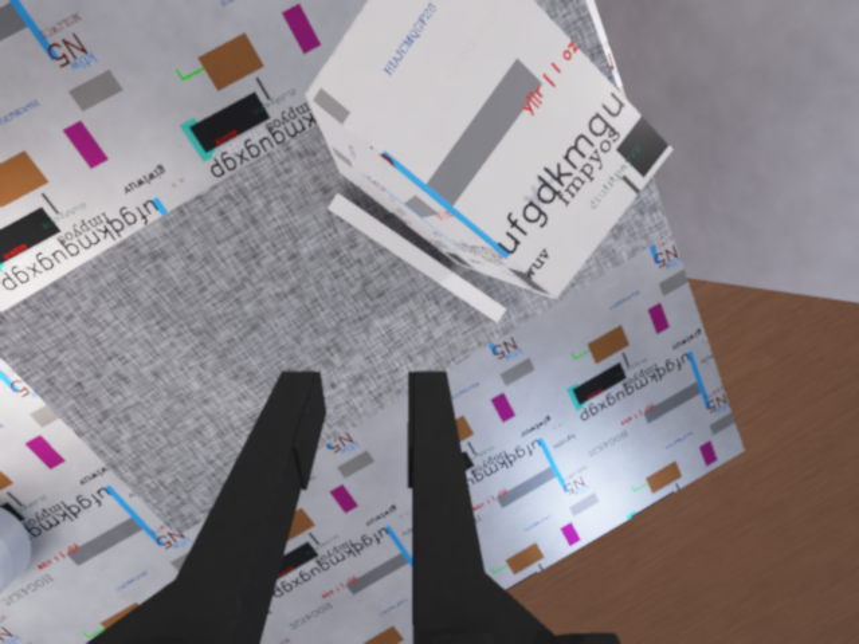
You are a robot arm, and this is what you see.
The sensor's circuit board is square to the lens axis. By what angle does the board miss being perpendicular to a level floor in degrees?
74°
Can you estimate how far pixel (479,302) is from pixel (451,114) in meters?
0.191 m
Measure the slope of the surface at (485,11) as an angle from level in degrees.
0°
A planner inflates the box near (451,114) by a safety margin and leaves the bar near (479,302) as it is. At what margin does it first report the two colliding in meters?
0.008 m
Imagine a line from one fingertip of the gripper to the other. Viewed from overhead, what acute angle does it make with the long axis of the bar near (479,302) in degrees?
33°
